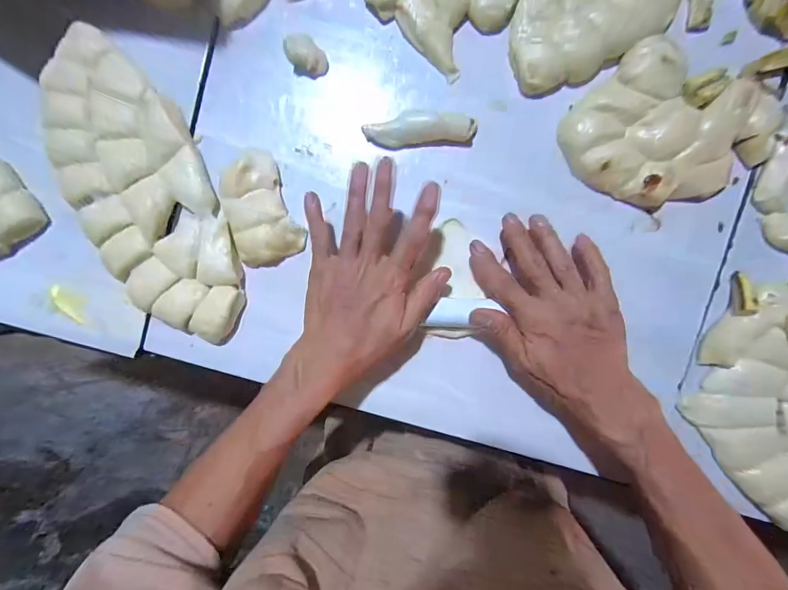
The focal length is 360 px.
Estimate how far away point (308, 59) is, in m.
0.310
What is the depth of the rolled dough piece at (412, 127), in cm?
32.2
